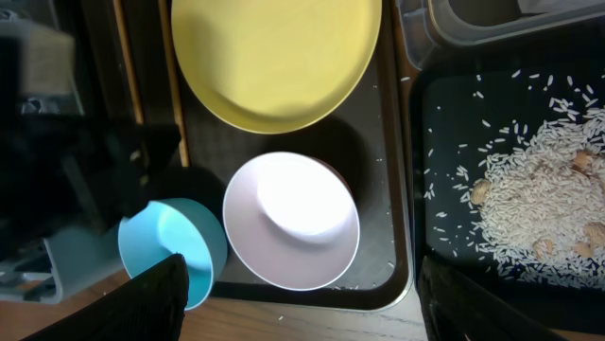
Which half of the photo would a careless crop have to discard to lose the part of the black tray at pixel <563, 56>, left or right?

right

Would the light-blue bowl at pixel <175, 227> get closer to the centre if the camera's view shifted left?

yes

